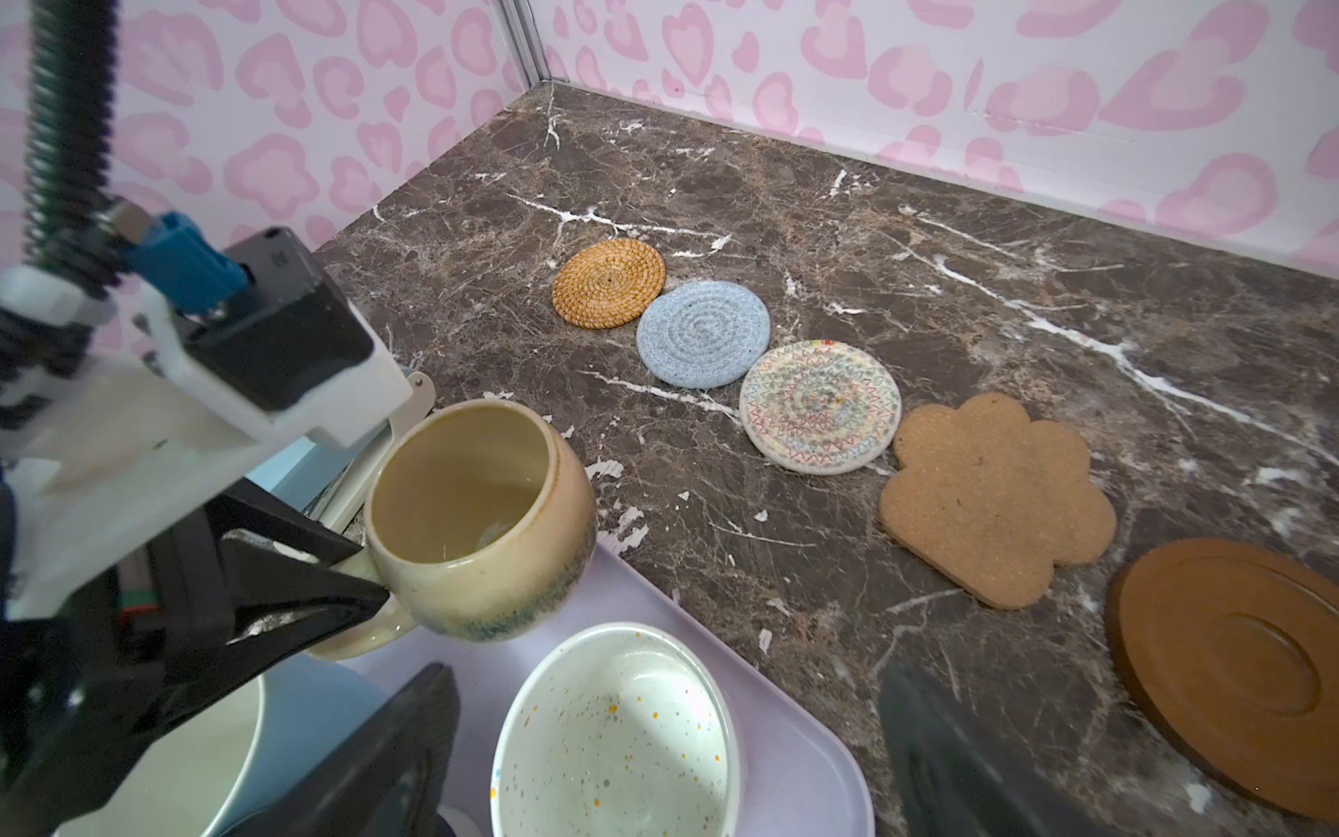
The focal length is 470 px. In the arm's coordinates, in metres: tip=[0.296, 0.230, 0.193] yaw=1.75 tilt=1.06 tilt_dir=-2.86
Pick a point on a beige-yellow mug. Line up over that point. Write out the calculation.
Beige-yellow mug: at (481, 498)
Spot straight below the gripper: (707, 714)
Gap right in the image ≈ -0.122 m
Gap up in the image ≈ 0.100 m
Image right, in the arm's axes = (cos(yaw), sin(yaw)) = (cos(1.75), sin(1.75)) = (-0.178, 0.984)
Image up, in the arm's axes = (-sin(yaw), cos(yaw)) = (-0.984, -0.178)
Move = gap right · image right + gap up · image up = -0.122 · (-0.178, 0.984) + 0.100 · (-0.984, -0.178) = (-0.077, -0.138) m
New position = tip + move = (0.296, 0.230) + (-0.077, -0.138) = (0.219, 0.092) m
Length of the move = √((-0.077)² + (-0.138)²) = 0.158 m
Lined up before moving (within 0.02 m)? 0.158 ≥ 0.02, so no
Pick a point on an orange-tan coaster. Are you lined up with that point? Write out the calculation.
Orange-tan coaster: at (992, 503)
Spot straight below the gripper: (707, 714)
Gap right in the image ≈ 0.163 m
Gap up in the image ≈ 0.101 m
Image right, in the arm's axes = (cos(yaw), sin(yaw)) = (cos(1.75), sin(1.75)) = (-0.178, 0.984)
Image up, in the arm's axes = (-sin(yaw), cos(yaw)) = (-0.984, -0.178)
Move = gap right · image right + gap up · image up = 0.163 · (-0.178, 0.984) + 0.101 · (-0.984, -0.178) = (-0.128, 0.142) m
New position = tip + move = (0.296, 0.230) + (-0.128, 0.142) = (0.168, 0.372) m
Length of the move = √((-0.128)² + 0.142²) = 0.191 m
Lined up (within 0.02 m)? 0.191 ≥ 0.02, so no
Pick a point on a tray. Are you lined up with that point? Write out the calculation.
Tray: at (806, 794)
Spot straight below the gripper: (707, 714)
Gap right in the image ≈ 0.036 m
Gap up in the image ≈ -0.027 m
Image right, in the arm's axes = (cos(yaw), sin(yaw)) = (cos(1.75), sin(1.75)) = (-0.178, 0.984)
Image up, in the arm's axes = (-sin(yaw), cos(yaw)) = (-0.984, -0.178)
Move = gap right · image right + gap up · image up = 0.036 · (-0.178, 0.984) + (-0.027) · (-0.984, -0.178) = (0.020, 0.040) m
New position = tip + move = (0.296, 0.230) + (0.020, 0.040) = (0.316, 0.270) m
Length of the move = √(0.020² + 0.040²) = 0.045 m
Lined up (within 0.02 m)? 0.045 ≥ 0.02, so no
